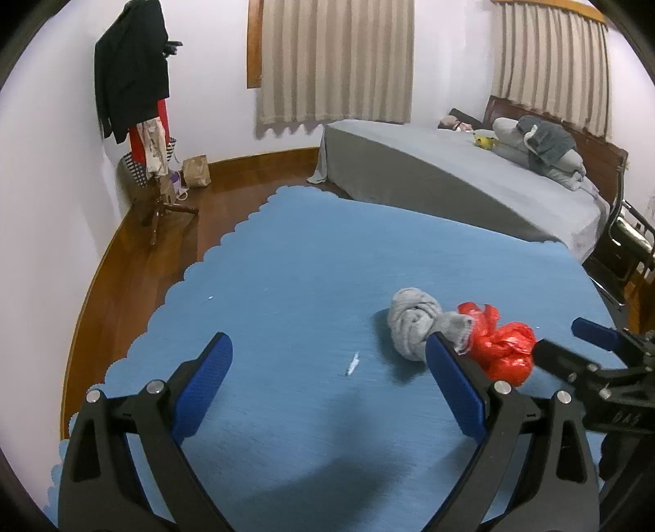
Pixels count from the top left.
<question>Is the blue cloth at <287, 266> out past 50 centimeters from the camera? True or false?</question>
<answer>False</answer>
<question>Which is further off, the paper bag at <197, 170> or the wooden floor at <135, 246>?</question>
<answer>It's the paper bag.</answer>
<question>Where along the depth axis is the grey bed at <450, 172>, counting from the camera?</question>
<answer>The grey bed at <450, 172> sits about 85.5 centimeters away.</answer>
<question>How much distance separates the camera from the small white scrap at <352, 364>?</question>
<answer>18.5 centimeters from the camera.</answer>
<question>Estimate the distance between the camera and the point at <373, 81>.</question>
<answer>Looks like 192.7 centimeters.</answer>
<question>Estimate the distance between the camera and the point at <521, 186>.</question>
<answer>The camera is 77.5 centimeters from the point at <521, 186>.</answer>
